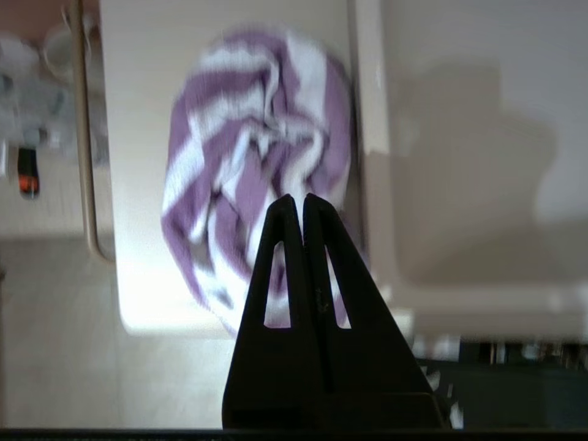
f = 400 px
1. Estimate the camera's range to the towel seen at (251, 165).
about 26.0 cm
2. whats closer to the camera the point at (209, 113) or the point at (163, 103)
the point at (209, 113)
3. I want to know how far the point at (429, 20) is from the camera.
about 32.0 cm
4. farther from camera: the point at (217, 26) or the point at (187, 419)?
the point at (187, 419)
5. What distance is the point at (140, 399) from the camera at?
about 125.7 cm
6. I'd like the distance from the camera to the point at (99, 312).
about 126.9 cm
